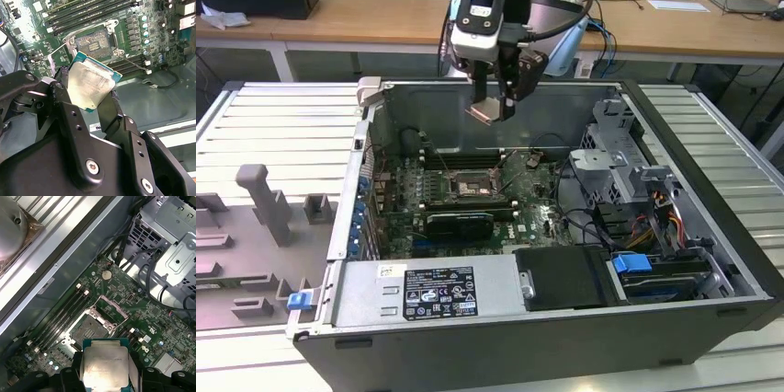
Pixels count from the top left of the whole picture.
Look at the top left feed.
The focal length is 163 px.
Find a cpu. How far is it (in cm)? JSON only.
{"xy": [89, 81], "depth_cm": 14.4}
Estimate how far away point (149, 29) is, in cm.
28.2
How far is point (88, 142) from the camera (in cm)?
7.3
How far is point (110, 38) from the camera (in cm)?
29.0
